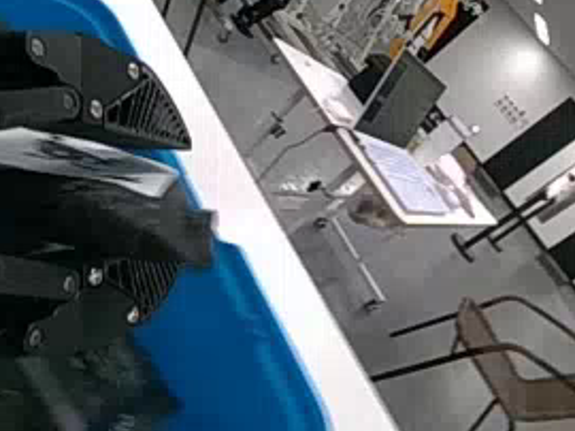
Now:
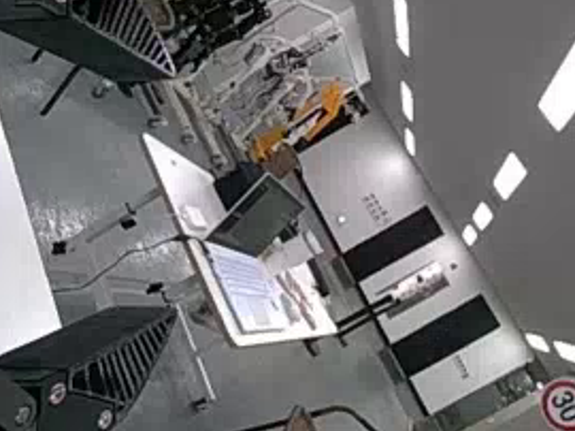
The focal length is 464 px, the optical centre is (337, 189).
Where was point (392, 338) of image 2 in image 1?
[548, 242]
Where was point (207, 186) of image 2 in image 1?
[342, 87]
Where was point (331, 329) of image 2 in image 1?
[489, 221]
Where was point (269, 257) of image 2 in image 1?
[416, 149]
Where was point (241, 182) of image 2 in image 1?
[374, 75]
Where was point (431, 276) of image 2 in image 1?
out of view
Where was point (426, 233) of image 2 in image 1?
[574, 127]
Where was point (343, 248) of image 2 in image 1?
[482, 158]
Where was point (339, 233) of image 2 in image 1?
[475, 143]
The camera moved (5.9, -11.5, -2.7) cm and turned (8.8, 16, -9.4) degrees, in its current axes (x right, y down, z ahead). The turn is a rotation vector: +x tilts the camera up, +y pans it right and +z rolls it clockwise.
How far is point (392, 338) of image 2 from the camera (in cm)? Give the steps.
Match in image 1: (548, 242)
Lens distortion: small
Without the rotation = (548, 242) rotated by (-8.8, -16, 9.4) degrees = (394, 331)
Parallax in y = 331 - 338 = -7 px, too small to triangulate
Estimated depth: about 831.1 cm
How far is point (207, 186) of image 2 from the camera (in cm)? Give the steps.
Match in image 1: (342, 87)
Lens distortion: small
Without the rotation = (342, 87) rotated by (-8.8, -16, 9.4) degrees = (222, 149)
Parallax in y = 149 - 186 = -37 px
Pixels from centre = 149 - 189 = -40 px
Depth = (focal length * move down - pixels from centre * move ahead) / parallax = (464 * (-11.5) - (-40) * (-2.7)) / (-37) = (-5336 - 108) / (-37) = -5444 / (-37) = 147.1 cm
